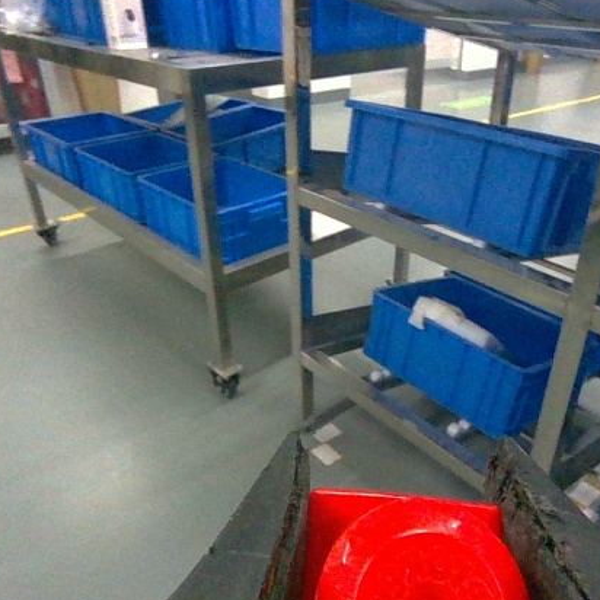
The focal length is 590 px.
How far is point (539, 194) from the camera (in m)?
0.877
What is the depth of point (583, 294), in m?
0.803
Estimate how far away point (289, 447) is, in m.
0.088
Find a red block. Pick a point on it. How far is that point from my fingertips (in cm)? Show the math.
Where the fingertips would meet: pixel (394, 451), depth ≈ 10.1 cm
Red block: pixel (412, 583), depth ≈ 7.2 cm
Ahead = object depth − fingertip depth = 7.2 − 10.1 = -2.9 cm
Right of the fingertips ≈ 0.0 cm
Down from the fingertips ≈ 1.0 cm
Distance = √(ahead² + right² + down²) = √((-2.9)² + 0.0² + 1.0²) = 3.1 cm
